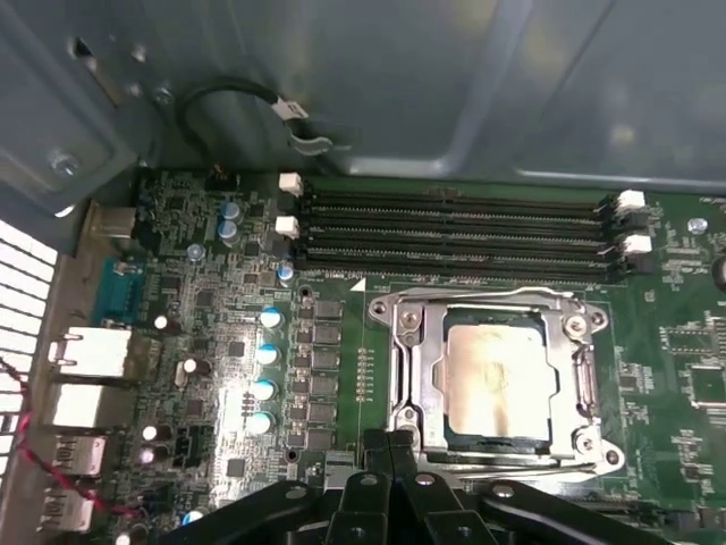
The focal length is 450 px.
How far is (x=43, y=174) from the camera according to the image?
5.23 inches

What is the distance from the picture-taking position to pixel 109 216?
0.175 meters

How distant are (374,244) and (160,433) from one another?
11.4 centimetres

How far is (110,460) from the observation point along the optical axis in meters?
0.165

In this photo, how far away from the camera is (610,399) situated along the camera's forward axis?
0.184 m

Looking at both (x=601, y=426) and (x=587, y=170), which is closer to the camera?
(x=601, y=426)

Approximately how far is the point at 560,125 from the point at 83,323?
0.198 metres

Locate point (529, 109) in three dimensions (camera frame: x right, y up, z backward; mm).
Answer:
(62, 61, -163)

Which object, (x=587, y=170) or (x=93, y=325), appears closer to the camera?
(x=93, y=325)

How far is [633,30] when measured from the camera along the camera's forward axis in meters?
0.128

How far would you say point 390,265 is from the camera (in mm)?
197

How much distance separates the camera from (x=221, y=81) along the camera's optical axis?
15.5cm

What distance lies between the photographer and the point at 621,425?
0.593 ft

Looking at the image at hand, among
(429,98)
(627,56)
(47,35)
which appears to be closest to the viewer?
(47,35)

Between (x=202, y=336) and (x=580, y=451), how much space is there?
157 millimetres

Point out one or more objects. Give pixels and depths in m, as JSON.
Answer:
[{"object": "silver cpu cover", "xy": [416, 366], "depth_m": 0.180}]

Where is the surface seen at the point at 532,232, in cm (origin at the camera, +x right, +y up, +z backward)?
(7.7, 2.0, -20.1)

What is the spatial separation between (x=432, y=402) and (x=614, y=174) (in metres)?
0.133
